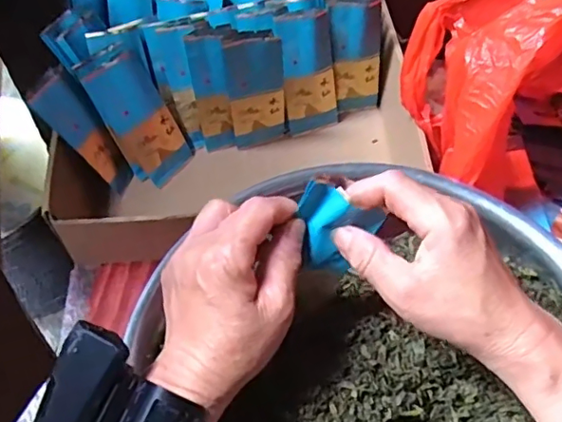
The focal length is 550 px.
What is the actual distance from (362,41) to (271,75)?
101mm

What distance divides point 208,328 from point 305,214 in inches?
3.53

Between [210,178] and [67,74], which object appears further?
[210,178]

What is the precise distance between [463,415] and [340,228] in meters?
0.169

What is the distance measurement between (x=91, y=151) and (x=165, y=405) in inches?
12.08

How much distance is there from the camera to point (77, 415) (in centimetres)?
28.9

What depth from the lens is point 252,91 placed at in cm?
54.2

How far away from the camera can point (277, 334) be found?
308 mm

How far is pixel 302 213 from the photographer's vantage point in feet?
1.099

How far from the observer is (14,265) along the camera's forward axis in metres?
1.018

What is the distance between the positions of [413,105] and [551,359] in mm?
264

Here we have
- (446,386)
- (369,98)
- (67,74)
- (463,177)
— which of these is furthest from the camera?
(369,98)

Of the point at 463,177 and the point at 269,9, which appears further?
the point at 269,9

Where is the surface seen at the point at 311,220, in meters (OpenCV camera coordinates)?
(0.019, 0.006, 0.339)

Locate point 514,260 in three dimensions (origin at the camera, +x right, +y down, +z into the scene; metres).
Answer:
(0.182, 0.039, 0.426)

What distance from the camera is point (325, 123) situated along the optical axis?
598 mm

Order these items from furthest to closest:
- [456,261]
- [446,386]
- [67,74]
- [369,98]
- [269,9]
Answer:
[369,98] → [269,9] → [67,74] → [446,386] → [456,261]

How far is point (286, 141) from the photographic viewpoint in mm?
595

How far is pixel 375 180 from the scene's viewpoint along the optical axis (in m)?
0.312

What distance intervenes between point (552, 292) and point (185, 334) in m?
0.270

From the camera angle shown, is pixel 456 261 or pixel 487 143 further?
pixel 487 143

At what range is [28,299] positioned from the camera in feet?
3.452

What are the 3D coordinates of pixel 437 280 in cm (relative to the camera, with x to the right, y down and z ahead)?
(8.3, 3.7, 29.1)
